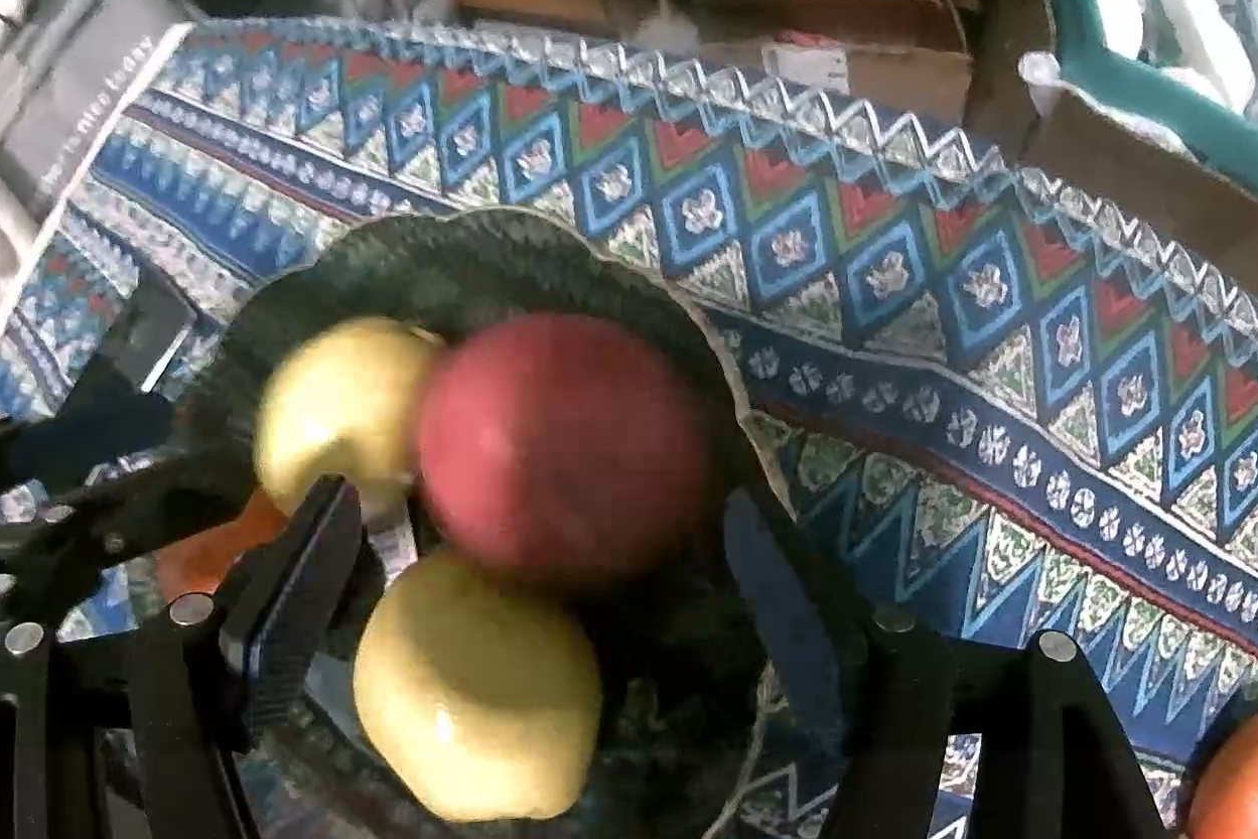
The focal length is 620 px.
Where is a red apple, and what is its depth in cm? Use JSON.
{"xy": [563, 443], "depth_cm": 12.8}
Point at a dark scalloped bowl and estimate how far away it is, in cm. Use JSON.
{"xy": [401, 244], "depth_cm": 20.9}
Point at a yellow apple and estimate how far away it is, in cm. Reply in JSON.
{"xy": [471, 685], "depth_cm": 11.5}
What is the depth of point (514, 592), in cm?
13.4
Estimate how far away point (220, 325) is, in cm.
30.2
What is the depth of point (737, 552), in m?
0.10
